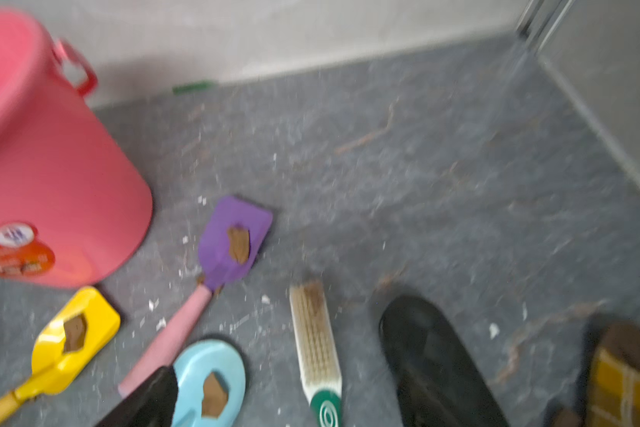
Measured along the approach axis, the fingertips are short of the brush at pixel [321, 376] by 7.6 centimetres.
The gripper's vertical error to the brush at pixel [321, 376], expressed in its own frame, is 10.6 centimetres down.
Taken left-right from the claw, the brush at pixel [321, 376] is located 2.3 centimetres right.
